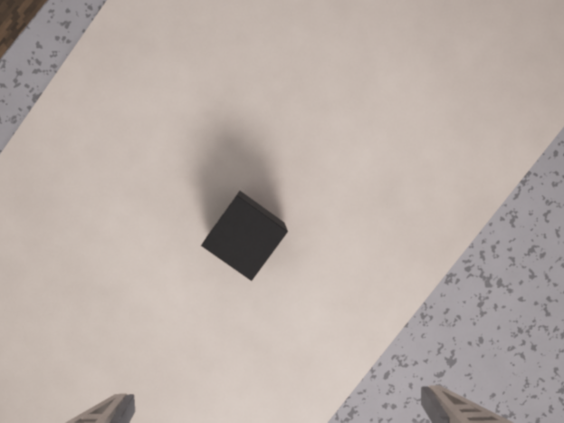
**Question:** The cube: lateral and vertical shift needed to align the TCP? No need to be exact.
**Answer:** left: 2 cm and up: 1 cm

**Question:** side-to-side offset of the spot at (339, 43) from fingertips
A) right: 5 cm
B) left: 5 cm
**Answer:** A

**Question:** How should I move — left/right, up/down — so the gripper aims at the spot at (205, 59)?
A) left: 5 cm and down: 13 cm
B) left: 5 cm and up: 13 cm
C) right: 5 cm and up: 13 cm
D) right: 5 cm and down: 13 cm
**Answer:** B

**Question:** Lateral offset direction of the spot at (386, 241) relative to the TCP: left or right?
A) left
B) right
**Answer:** B

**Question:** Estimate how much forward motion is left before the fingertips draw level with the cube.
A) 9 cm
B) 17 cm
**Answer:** B

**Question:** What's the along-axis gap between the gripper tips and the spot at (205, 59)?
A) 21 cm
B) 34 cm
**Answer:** A

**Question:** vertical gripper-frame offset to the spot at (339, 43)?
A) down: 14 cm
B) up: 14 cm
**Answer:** B

